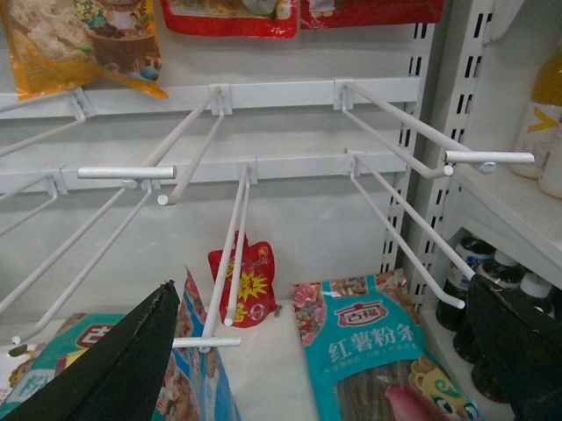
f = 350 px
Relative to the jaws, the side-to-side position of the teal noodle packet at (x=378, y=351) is 11.5 centimetres to the right.
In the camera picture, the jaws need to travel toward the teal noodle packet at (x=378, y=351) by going down.
